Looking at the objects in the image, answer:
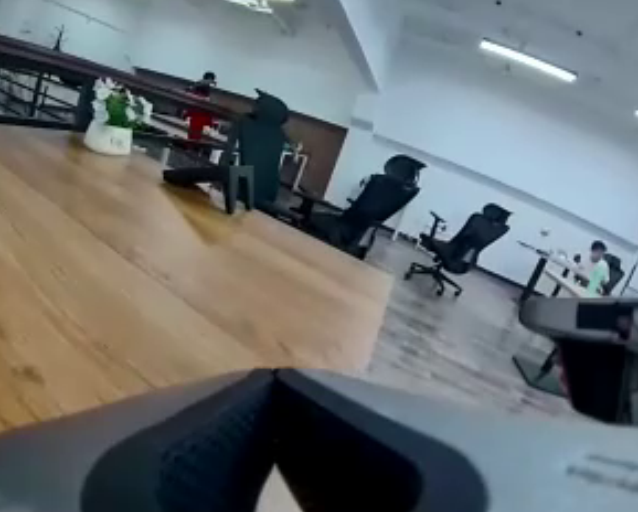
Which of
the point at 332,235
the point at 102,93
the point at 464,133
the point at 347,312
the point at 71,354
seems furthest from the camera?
the point at 464,133

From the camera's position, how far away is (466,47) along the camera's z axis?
4.233 m

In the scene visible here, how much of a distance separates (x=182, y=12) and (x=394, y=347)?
6.159 m

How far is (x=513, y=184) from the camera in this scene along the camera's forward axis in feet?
15.088

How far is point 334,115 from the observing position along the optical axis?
502.2cm

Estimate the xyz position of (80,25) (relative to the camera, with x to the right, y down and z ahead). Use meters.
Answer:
(-4.036, -3.925, 3.961)

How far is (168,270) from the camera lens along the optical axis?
37.7 cm

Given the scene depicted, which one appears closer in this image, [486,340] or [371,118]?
[486,340]

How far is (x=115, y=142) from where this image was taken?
706 mm

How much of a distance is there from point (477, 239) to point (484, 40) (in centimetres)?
231.1

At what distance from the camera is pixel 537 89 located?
4.199 metres

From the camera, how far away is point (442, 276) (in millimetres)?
3664

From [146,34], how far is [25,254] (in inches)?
261.45

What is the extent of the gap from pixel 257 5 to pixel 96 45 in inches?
119.97

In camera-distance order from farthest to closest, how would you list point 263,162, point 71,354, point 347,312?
point 263,162, point 347,312, point 71,354

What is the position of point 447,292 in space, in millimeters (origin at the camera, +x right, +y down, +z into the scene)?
(1384, 410, 3636)

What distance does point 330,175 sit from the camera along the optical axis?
17.580 feet

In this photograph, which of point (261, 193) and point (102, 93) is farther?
point (261, 193)

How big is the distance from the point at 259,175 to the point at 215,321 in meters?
1.464

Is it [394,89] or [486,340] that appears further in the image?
[394,89]

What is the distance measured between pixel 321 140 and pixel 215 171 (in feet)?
16.091

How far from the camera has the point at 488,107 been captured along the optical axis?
4.440m

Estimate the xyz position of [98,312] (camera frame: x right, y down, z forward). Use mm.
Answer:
(-191, 56, 257)
